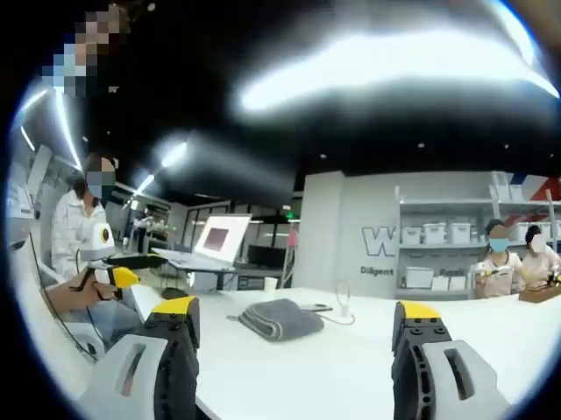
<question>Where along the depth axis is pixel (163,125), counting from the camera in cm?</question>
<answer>~228 centimeters</answer>
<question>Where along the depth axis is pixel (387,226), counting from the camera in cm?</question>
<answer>~264 centimeters</answer>
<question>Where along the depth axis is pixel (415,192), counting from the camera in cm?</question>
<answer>~248 centimeters</answer>
